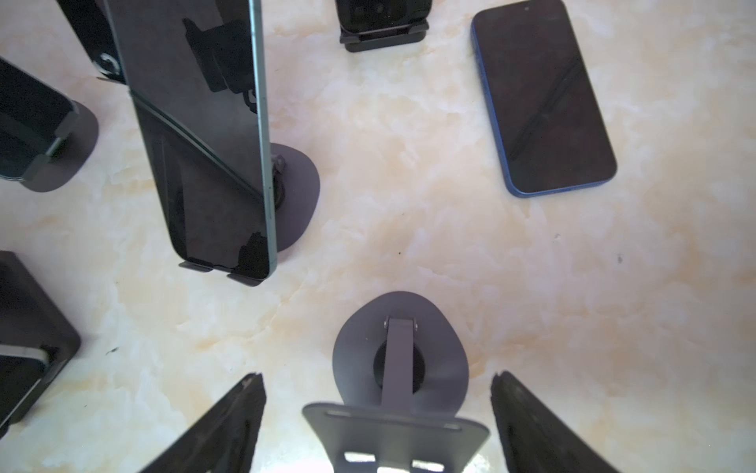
For the dark blue-edged phone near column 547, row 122 to come late in a sideways sweep across the picture, which side should the sweep start on, left or right?
left

If the image gets a direction arrow showing which way the gripper must move to reach the dark blue-edged phone, does it point right or left?
right

